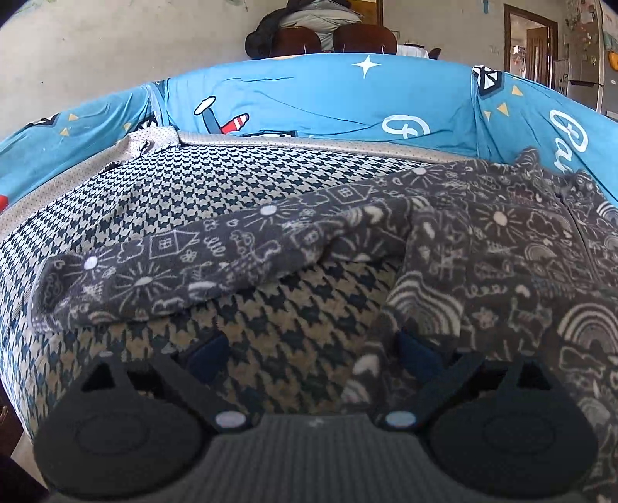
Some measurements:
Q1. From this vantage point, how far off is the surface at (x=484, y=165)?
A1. 30.5 cm

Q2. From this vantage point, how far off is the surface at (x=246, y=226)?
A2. 24.7 cm

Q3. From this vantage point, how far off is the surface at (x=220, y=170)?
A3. 39.2 cm

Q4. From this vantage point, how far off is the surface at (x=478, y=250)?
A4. 20.6 cm

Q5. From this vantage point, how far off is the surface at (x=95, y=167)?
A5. 43.5 cm

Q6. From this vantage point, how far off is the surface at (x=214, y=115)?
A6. 53.5 cm

